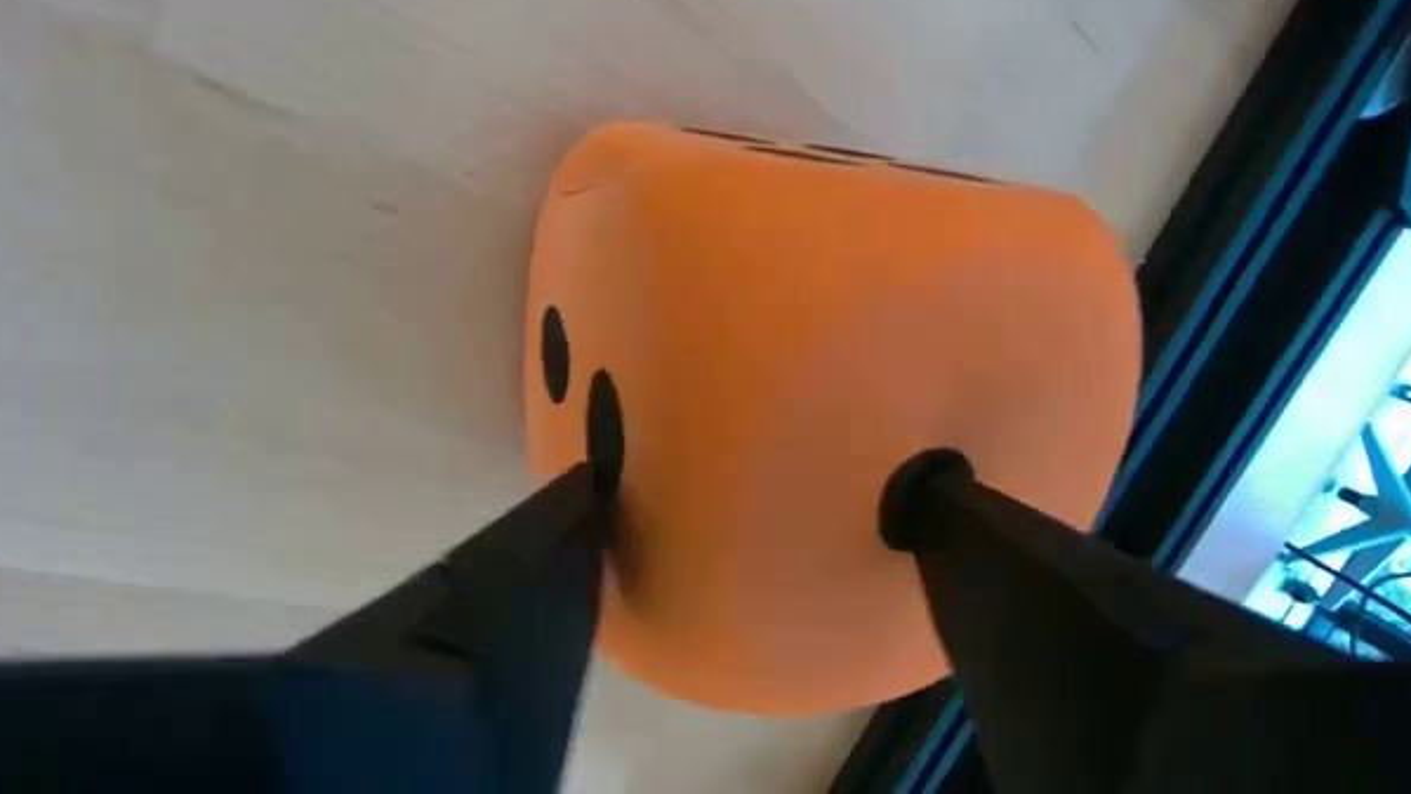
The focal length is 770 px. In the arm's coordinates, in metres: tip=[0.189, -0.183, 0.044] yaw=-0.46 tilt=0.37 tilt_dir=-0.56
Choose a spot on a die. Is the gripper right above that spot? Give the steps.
Die: at (842, 394)
Spot straight below the gripper: (769, 496)
Offset right in the picture ≈ 0.001 m
Offset up in the picture ≈ 0.022 m
Picture right, in the arm's axes = (cos(yaw), sin(yaw)) = (cos(-0.46), sin(-0.46)) = (0.896, -0.444)
Picture up, in the arm's axes = (-sin(yaw), cos(yaw)) = (0.444, 0.896)
Move = offset right · picture right + offset up · picture up = 0.001 · (0.896, -0.444) + 0.022 · (0.444, 0.896) = (0.011, 0.019) m
Goal = tip + move = (0.189, -0.183) + (0.011, 0.019) = (0.200, -0.164) m
Distance to move = √(0.011² + 0.019²) = 0.022 m
Lined up (within 0.02 m)? 0.022 ≥ 0.02, so no
